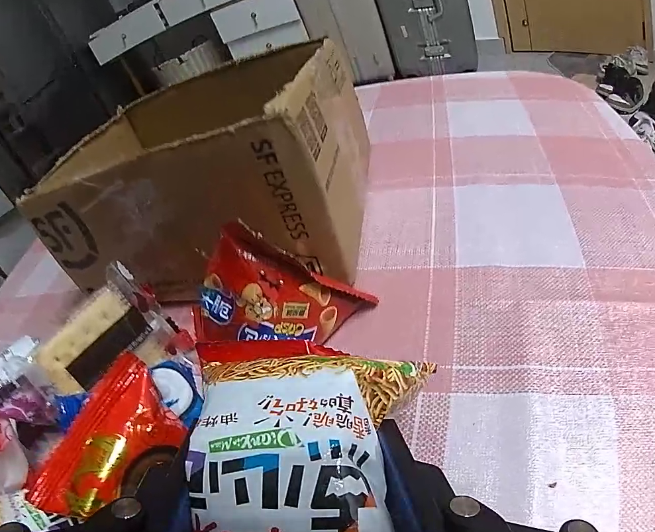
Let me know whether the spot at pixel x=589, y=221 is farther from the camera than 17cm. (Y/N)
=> Y.
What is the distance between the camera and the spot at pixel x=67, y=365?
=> About 19.3cm.
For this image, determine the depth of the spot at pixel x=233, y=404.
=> About 10.6cm.
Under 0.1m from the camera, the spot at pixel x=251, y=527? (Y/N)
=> Y.
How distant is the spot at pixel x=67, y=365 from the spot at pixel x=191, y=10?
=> About 206.8cm.
